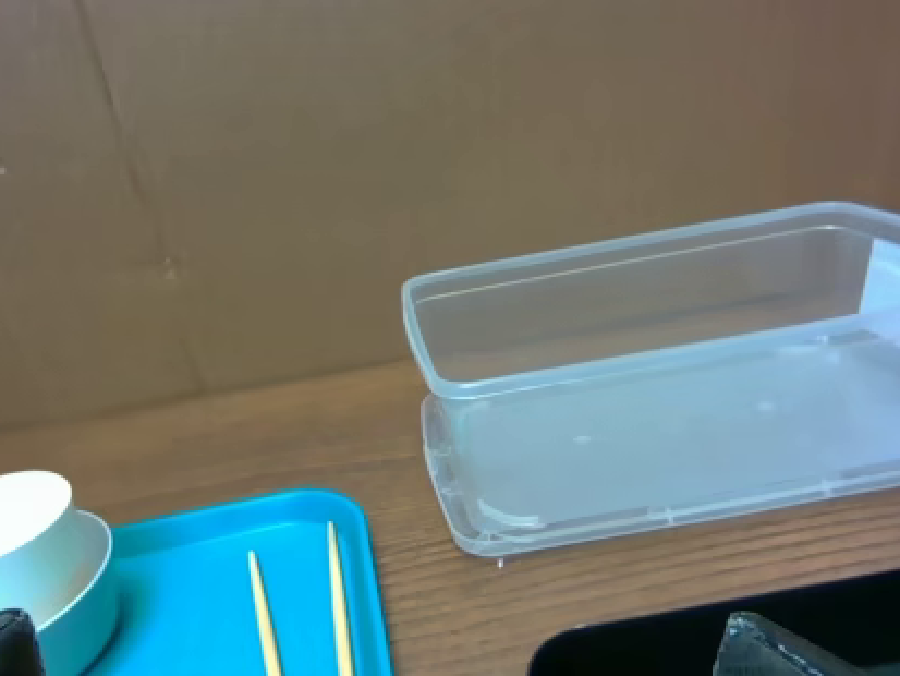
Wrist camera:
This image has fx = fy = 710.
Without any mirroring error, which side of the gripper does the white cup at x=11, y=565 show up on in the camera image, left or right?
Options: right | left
left

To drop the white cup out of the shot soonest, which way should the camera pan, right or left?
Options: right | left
right

